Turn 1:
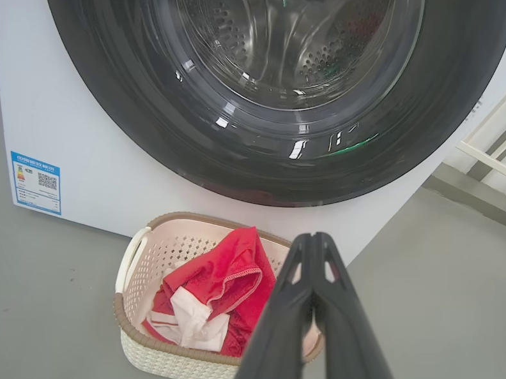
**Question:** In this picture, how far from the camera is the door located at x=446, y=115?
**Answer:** I'd say 37.0 centimetres.

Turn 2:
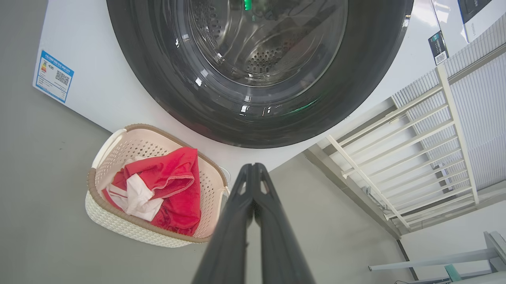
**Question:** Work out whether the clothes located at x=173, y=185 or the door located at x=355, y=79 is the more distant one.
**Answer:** That would be the clothes.

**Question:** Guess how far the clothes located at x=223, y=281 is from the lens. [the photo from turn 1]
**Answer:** Roughly 44.3 centimetres.

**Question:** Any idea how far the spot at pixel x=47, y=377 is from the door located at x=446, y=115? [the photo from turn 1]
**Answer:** Roughly 60.2 centimetres.

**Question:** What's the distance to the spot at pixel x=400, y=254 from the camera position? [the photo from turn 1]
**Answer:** Roughly 93.6 centimetres from the viewpoint.

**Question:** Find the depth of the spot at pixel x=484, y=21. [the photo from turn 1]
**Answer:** I'd say 30.8 centimetres.

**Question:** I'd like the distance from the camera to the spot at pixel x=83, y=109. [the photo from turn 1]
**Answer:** Somewhere near 46.6 centimetres.

